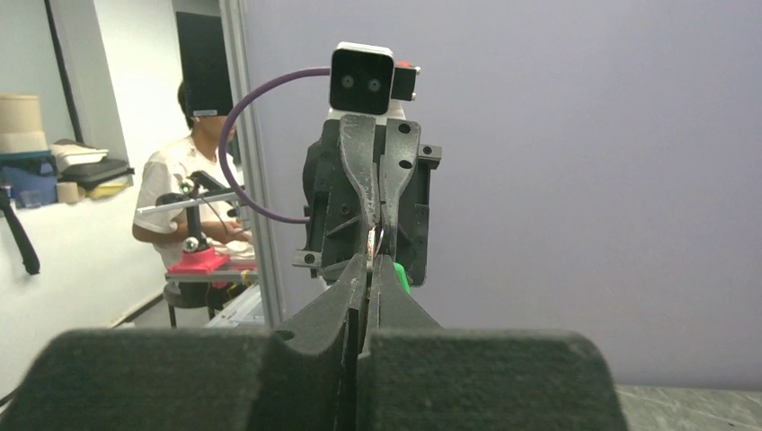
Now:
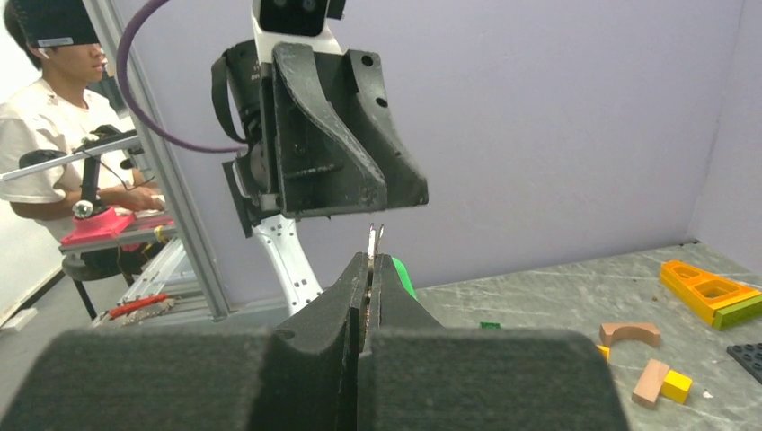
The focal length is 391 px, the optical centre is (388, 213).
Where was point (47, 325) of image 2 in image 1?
hidden
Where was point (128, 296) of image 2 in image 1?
[206, 327]
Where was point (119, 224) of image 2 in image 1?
[215, 263]
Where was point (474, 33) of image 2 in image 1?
[555, 135]
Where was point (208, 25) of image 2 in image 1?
[318, 110]
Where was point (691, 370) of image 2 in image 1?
out of view
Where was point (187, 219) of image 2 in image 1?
[268, 269]
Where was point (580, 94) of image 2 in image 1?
[667, 204]
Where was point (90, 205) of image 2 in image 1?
[196, 242]
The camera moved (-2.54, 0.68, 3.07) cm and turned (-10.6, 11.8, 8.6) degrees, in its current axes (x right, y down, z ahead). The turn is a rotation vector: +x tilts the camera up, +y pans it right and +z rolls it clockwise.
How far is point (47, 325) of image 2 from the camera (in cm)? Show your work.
Same point in image 1: hidden, so can't triangulate
Estimated depth ≈ 220.6 cm
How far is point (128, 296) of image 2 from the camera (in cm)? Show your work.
Same point in image 1: (206, 327)
Lens distortion: small
With the camera's turn undone = (206, 327) rotated by (10.6, -11.8, -8.6) degrees = (124, 295)
Parallax in x = 124 - 128 = -4 px, too small to triangulate
Estimated depth ≈ 89.6 cm
